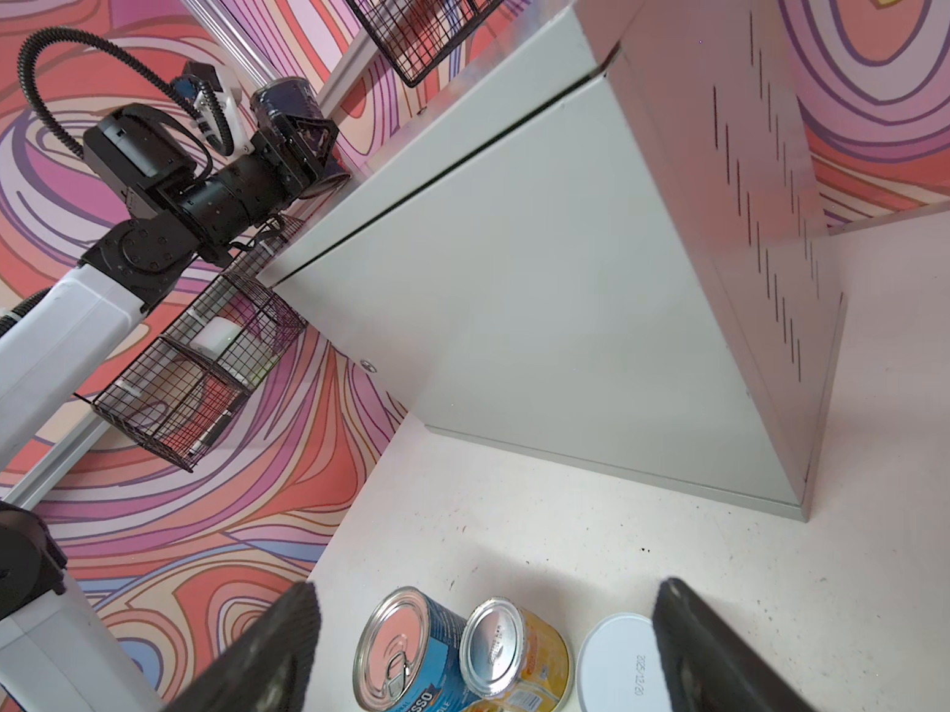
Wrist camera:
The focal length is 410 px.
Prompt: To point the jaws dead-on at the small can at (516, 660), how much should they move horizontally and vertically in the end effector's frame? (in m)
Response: 0.025 m to the right, then 0.232 m down

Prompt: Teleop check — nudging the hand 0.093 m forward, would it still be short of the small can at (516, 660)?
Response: yes

